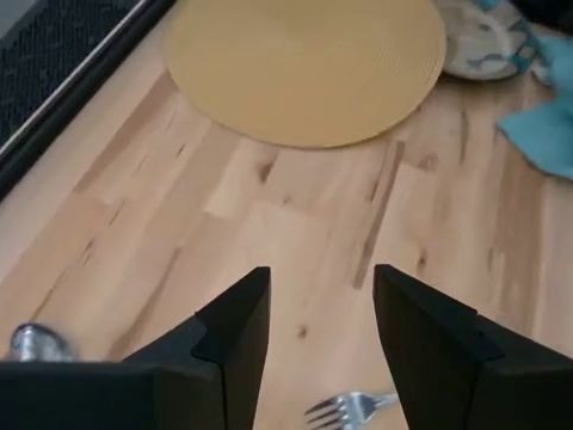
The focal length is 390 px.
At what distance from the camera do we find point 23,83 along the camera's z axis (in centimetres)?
72.1

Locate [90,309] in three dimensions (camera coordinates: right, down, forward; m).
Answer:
(-0.174, 0.084, 0.340)

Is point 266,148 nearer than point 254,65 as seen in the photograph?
Yes

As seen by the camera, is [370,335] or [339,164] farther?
[339,164]

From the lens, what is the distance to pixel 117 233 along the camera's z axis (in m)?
0.376

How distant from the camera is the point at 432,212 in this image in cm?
42.1

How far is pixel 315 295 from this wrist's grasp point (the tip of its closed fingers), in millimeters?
264

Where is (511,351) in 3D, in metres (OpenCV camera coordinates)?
(0.035, 0.021, 0.060)

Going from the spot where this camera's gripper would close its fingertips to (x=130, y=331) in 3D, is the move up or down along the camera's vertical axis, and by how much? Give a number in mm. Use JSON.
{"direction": "down", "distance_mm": 81}

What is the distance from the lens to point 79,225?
0.376 metres

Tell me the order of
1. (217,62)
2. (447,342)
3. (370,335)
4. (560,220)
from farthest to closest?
(217,62) > (560,220) > (370,335) > (447,342)

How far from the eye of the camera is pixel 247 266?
14.70 inches

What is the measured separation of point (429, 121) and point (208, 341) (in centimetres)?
48.3

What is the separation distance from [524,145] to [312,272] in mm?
322

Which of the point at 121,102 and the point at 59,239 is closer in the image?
the point at 59,239

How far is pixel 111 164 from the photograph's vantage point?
412 mm

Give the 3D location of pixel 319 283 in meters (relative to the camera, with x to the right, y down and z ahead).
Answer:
(0.032, 0.066, 0.373)

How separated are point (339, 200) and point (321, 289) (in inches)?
4.04

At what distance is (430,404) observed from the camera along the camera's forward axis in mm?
73

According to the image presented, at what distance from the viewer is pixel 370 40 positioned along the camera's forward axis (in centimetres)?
54.0

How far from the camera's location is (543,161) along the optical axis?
1.521 ft

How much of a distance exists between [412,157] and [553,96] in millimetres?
251

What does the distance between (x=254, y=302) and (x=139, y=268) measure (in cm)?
31.3

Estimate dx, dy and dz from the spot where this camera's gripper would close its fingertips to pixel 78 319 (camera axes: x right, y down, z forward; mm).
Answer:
(-193, 71, 226)

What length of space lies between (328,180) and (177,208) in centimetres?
16.5

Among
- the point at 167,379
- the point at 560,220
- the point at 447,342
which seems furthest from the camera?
the point at 560,220

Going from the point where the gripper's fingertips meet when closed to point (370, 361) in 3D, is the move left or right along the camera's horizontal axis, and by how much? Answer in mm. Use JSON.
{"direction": "right", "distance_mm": 65}
